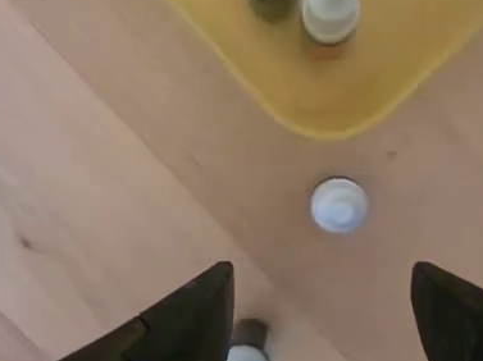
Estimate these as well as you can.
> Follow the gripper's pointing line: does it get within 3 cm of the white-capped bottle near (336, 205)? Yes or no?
Yes.
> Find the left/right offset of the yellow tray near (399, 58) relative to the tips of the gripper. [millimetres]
Right 30 mm.
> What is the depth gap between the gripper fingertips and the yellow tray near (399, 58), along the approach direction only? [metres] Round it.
Approx. 0.07 m.
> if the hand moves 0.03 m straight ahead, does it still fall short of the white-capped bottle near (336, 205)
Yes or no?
No.
